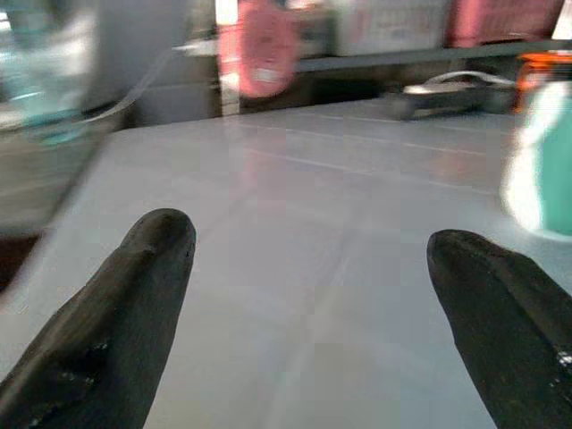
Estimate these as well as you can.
Camera-to-pixel <499, 356> range? I need it in m. Number only.
0.072
Tell me whether pixel <319, 162> is closer to the camera than pixel <403, 105>.
yes
How much further from the lens than pixel <173, 194> is pixel <263, 63>? I need it in m. Number only.
0.238
Depth to pixel <299, 193>, please. I need it in m. Number only.
0.336
Range to pixel <290, 321>? I need it in m. Number only.
0.191
how far is pixel <299, 193> from pixel <263, 63> in real life
I need it in m. Number only.
0.342
